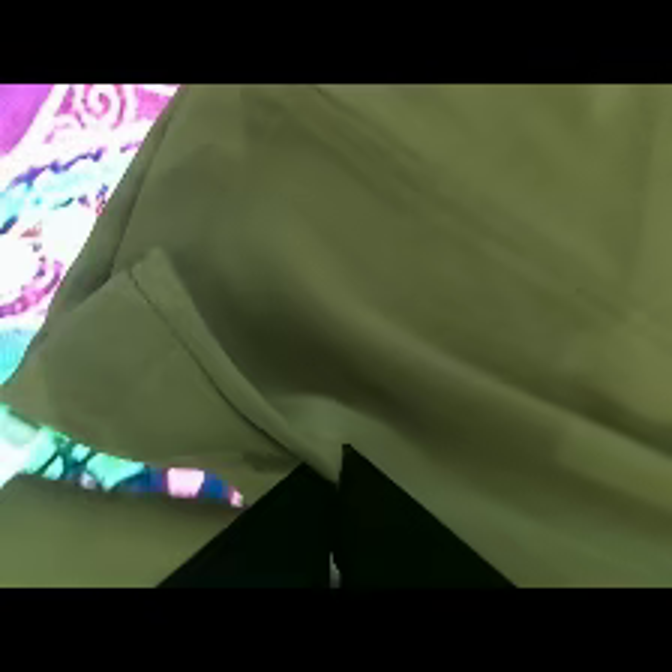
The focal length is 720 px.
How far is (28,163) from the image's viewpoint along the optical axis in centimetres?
20.2

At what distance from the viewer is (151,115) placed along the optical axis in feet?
0.667

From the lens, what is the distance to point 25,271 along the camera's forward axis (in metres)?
0.206

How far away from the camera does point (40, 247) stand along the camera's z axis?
0.673 ft

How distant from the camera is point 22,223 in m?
0.204

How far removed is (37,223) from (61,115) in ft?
0.101

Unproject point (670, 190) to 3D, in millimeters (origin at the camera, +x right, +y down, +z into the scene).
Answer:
(106, -47, 215)

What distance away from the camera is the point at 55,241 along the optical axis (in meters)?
0.205

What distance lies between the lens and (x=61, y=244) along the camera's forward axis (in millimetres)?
205

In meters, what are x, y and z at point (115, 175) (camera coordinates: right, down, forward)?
(-0.056, -0.049, 0.204)

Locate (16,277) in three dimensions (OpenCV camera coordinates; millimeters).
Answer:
(-85, -20, 206)

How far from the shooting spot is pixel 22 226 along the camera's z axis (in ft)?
0.670

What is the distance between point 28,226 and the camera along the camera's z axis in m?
0.204
